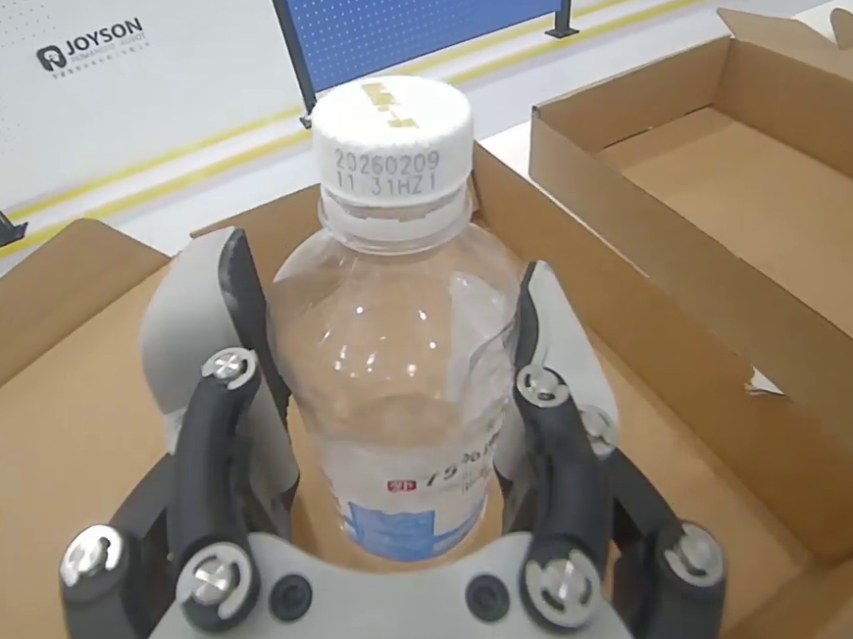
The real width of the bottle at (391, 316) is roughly 2.3 inches.
